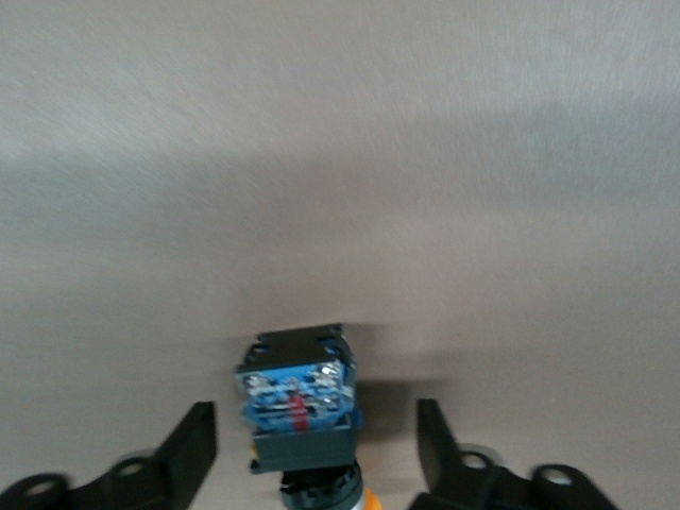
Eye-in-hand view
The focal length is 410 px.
Q1. In this picture, how far from the camera is the spot at pixel (296, 271)?
A1. 14.4 cm

Q2. From where this photo was taken, how far away is the spot at pixel (570, 422)?
A2. 15.7 cm

Q3. Tell me the distance from the viewpoint to the spot at pixel (384, 64).
A3. 12.5 cm

Q4. Nearer to camera: the spot at pixel (34, 372), or the spot at pixel (470, 24)?
A4. the spot at pixel (470, 24)

Q5. Can you tell how far the spot at pixel (260, 184) is from the camera?
A5. 13.6 cm

Q6. Kindly provide the distance between the spot at pixel (260, 184) and the spot at pixel (296, 271).
A6. 3.2 cm

Q7. Quick sanity check: the spot at pixel (571, 35) more than 20 cm out from the camera? Yes or no?
A7. no

Q8. Length of the straight line joining the spot at pixel (470, 24) and the spot at pixel (34, 372)?
A8. 19.8 cm

